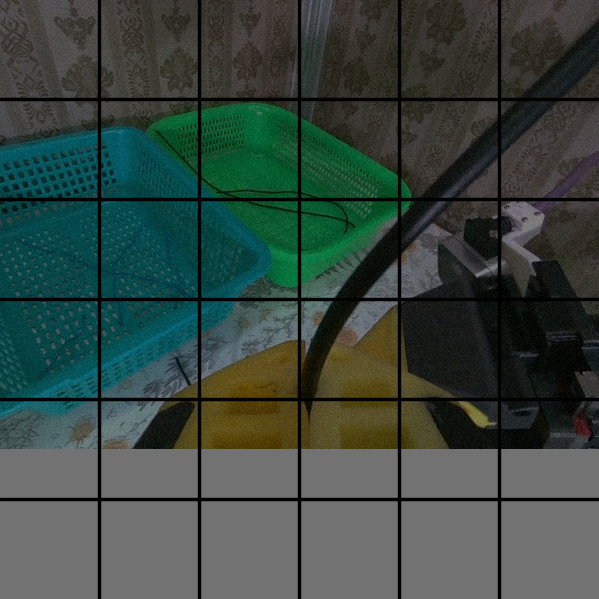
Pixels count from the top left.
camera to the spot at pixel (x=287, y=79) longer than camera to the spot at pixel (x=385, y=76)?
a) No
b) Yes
b
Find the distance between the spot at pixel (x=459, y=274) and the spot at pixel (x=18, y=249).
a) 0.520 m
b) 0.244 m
a
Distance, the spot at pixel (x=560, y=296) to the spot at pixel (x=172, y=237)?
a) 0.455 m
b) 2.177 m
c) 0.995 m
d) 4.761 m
a
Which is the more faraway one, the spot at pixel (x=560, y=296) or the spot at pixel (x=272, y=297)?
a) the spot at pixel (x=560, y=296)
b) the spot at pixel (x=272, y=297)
b
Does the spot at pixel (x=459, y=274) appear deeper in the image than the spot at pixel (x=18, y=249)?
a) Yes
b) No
b
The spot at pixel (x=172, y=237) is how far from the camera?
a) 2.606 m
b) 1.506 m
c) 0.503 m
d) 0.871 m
c
